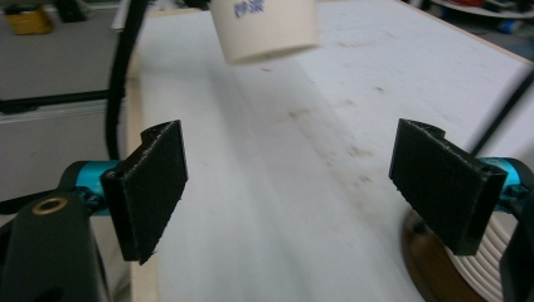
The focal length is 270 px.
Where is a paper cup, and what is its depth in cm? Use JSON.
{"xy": [266, 28], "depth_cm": 13.6}
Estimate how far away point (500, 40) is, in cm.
207.8
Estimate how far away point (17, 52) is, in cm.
161.3
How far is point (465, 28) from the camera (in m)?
2.235
